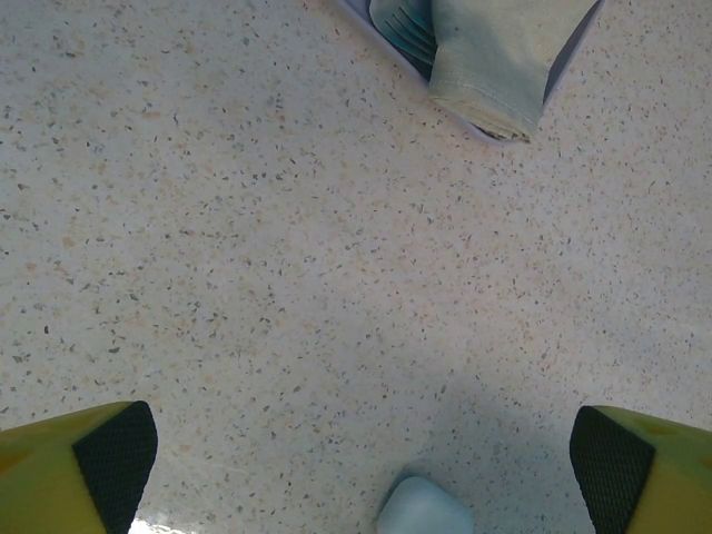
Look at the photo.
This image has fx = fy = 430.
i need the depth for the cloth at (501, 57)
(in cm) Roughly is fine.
Roughly 25 cm.
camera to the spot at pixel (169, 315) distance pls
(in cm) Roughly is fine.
Roughly 21 cm.
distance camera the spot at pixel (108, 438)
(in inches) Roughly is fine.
Roughly 3 in.
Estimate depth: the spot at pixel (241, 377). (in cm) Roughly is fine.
Roughly 22 cm.
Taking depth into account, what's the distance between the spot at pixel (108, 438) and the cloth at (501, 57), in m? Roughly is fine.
Roughly 0.26 m.
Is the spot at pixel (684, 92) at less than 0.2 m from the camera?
No.
